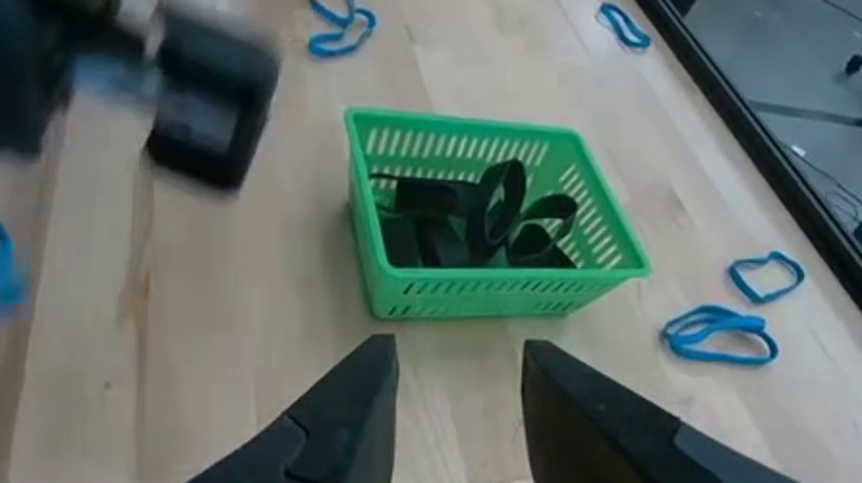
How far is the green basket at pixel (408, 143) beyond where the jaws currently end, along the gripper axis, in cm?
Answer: About 26.4 cm.
